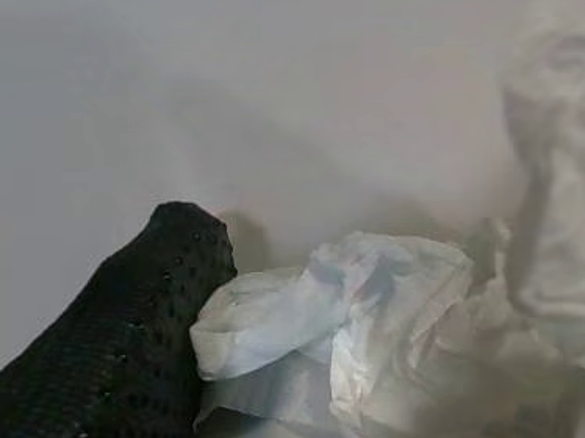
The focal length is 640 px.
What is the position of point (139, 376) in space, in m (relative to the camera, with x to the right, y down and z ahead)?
(-0.016, 0.016, 0.070)

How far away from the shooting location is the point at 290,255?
10.8 cm

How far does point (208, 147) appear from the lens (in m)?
0.116

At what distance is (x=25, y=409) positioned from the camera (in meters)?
0.064

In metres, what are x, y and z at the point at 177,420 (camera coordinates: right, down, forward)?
(-0.013, 0.024, 0.079)

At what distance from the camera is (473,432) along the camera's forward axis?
0.071m

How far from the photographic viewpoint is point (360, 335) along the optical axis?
79 mm

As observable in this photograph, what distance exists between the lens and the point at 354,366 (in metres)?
0.079

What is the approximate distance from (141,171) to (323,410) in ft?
0.175

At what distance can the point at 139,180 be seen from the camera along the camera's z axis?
0.115 meters

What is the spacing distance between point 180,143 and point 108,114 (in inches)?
0.59

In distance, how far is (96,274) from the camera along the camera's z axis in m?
0.076

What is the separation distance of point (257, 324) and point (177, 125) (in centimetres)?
5.0

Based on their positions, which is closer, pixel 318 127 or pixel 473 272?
pixel 473 272

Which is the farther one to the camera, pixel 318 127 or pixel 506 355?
pixel 318 127

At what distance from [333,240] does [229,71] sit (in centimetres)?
3.9

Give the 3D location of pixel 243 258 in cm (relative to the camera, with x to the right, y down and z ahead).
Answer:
(-0.8, 0.7, 10.9)

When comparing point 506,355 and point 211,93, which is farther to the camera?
point 211,93

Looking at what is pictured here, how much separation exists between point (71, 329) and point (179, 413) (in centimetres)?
1.8

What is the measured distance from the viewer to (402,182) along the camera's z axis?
0.355 feet

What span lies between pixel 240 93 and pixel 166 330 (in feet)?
0.185
